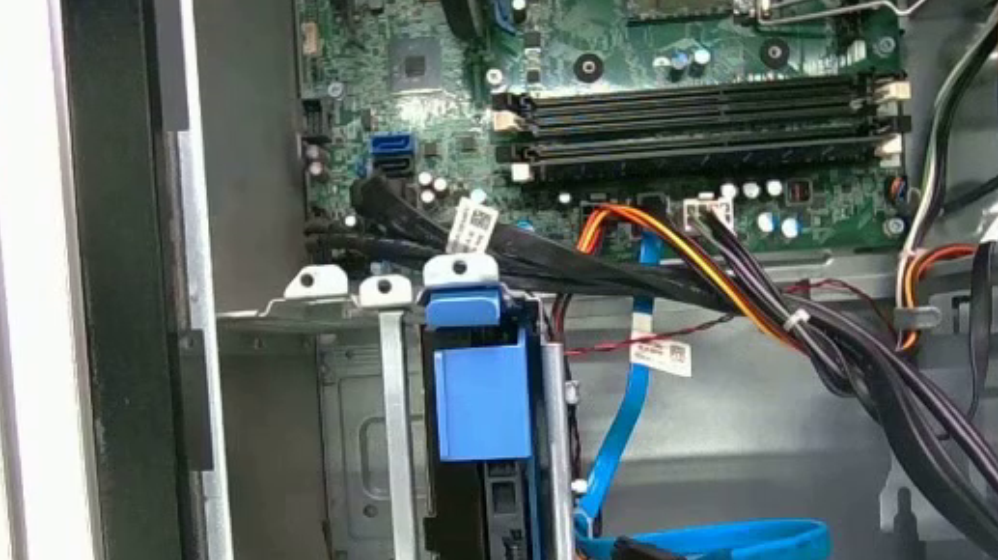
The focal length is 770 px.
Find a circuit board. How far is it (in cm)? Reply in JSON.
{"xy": [388, 68], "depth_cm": 31.8}
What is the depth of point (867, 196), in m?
0.308
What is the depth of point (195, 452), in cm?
17.2
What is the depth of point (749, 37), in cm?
30.9
